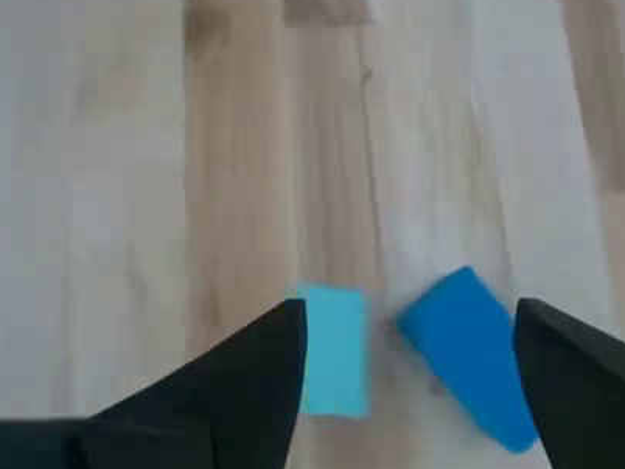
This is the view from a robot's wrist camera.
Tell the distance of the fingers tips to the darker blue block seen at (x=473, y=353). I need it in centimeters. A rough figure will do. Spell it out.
Eight centimetres.
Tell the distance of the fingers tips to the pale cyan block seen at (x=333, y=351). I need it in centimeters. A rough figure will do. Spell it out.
Seven centimetres.
